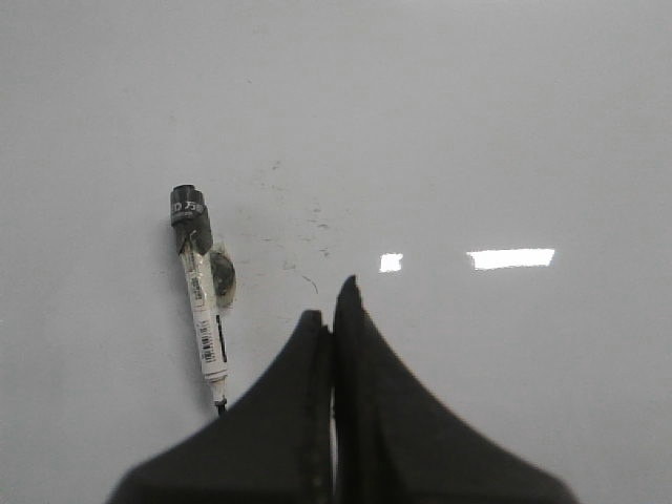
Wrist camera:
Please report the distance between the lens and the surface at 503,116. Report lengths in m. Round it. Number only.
0.34

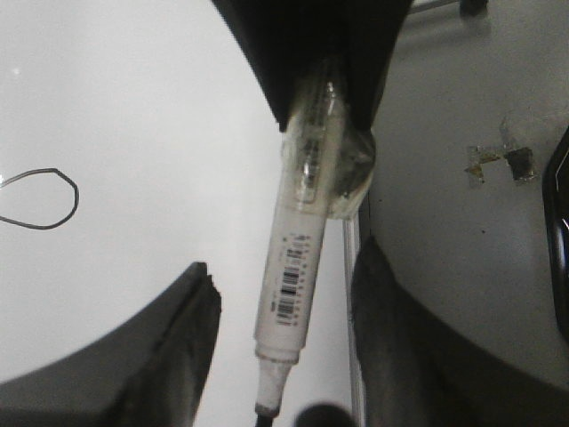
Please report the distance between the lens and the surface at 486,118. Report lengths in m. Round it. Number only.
1.01

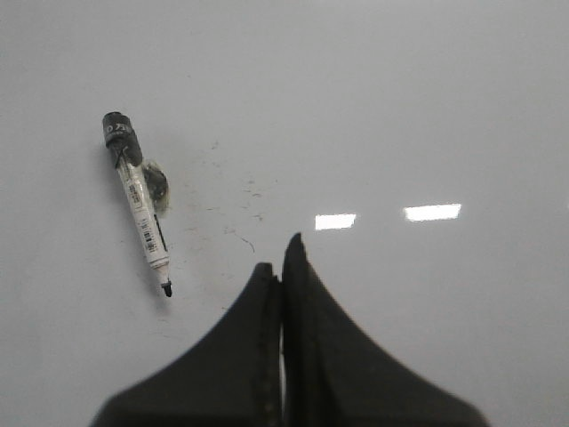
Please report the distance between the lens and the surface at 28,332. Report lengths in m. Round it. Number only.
0.32

